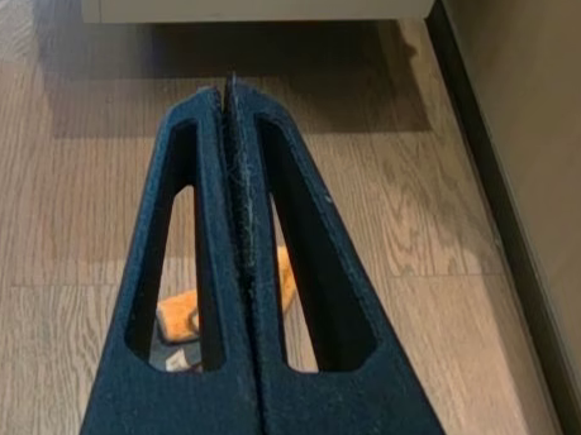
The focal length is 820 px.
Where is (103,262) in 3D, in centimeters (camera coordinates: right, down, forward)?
(-19.2, 4.5, 81.5)

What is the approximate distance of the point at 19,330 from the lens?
758 mm

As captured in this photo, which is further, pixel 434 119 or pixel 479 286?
pixel 434 119

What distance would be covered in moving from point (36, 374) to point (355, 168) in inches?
16.14

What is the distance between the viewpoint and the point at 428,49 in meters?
1.053

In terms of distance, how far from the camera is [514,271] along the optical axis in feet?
2.855

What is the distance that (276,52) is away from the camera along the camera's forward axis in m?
1.006

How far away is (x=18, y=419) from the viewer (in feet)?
2.348

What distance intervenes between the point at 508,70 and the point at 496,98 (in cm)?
3.7

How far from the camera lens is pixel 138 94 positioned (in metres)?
0.935

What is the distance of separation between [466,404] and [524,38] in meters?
0.354

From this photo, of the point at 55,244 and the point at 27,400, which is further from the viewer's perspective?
the point at 55,244

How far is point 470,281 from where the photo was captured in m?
0.871

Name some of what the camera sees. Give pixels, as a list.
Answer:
- orange scrap (180, 311)

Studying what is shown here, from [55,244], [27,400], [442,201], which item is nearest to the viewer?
[27,400]

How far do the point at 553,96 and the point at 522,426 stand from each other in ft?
0.991

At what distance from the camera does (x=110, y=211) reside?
2.766 ft

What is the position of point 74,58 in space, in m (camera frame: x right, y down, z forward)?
(-0.264, -0.193, 0.950)
